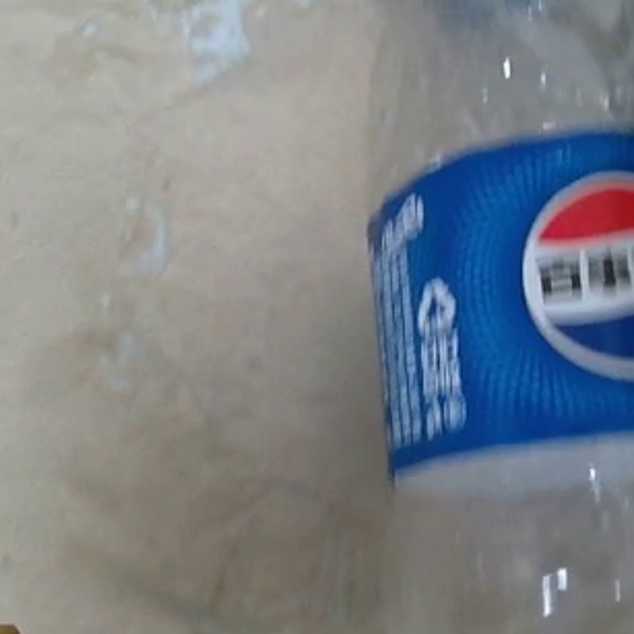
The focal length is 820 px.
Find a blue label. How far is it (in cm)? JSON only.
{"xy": [560, 300], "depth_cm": 10.2}
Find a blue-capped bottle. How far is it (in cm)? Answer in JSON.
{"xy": [597, 562], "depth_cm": 9.9}
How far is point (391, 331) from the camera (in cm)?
11.8
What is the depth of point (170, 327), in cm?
14.6
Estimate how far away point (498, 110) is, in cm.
11.5
